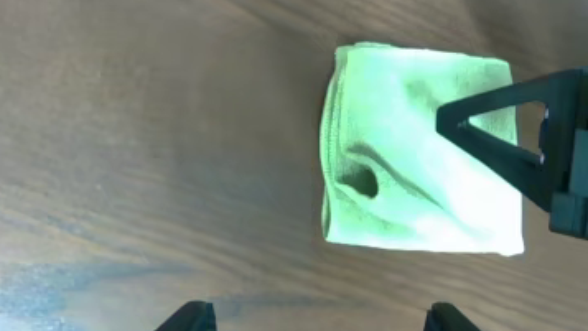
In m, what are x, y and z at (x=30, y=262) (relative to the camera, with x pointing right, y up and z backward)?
(-0.153, -0.056, -0.318)

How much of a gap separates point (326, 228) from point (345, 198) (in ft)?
0.078

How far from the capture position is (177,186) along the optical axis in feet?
1.148

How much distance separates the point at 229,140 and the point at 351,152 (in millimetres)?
83

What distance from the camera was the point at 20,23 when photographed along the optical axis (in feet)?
1.139

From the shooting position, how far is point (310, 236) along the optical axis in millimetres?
366

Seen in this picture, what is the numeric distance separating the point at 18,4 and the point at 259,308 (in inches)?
9.91

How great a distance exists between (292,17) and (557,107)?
227 mm

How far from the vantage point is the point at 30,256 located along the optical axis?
319 millimetres

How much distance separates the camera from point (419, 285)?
14.90 inches

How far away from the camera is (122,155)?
34.5 centimetres

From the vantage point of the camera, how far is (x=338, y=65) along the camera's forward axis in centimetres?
39.0

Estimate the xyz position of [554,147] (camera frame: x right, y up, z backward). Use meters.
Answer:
(0.113, 0.008, -0.227)

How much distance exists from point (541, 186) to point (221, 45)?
237mm

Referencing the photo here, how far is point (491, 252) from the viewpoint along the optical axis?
0.400 metres

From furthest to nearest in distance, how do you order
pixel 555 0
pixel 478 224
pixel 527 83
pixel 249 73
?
pixel 555 0, pixel 249 73, pixel 478 224, pixel 527 83

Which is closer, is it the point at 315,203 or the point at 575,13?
the point at 315,203

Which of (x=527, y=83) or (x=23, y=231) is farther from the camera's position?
(x=23, y=231)

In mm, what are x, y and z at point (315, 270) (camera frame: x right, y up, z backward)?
(15, -70, -361)

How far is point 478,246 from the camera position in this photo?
36.4 cm

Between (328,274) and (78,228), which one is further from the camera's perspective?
(328,274)

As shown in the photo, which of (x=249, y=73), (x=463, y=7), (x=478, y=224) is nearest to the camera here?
(x=478, y=224)

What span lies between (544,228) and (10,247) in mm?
375
